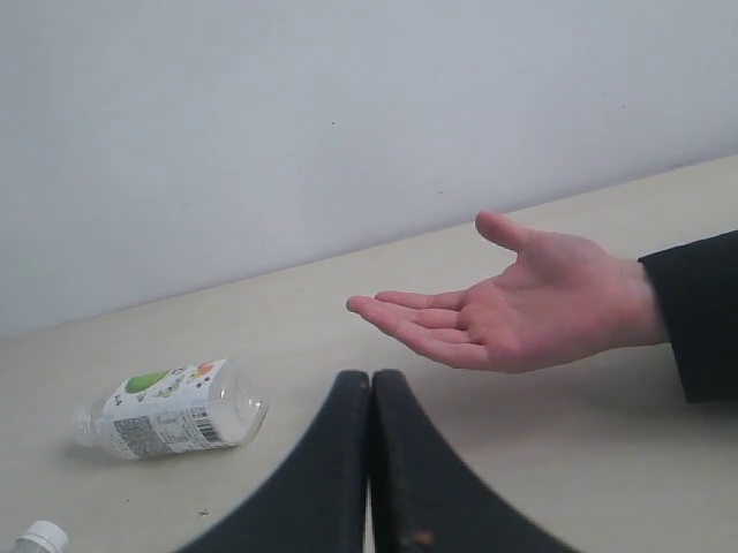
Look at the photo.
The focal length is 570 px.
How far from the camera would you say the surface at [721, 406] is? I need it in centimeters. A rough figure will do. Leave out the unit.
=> 35
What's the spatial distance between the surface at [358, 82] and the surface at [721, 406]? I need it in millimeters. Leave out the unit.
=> 461
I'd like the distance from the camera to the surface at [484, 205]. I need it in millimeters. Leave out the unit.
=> 689
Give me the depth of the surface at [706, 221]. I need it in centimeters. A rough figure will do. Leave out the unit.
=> 52
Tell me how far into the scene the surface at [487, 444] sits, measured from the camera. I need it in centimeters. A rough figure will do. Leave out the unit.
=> 39
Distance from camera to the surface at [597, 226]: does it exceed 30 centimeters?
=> Yes.
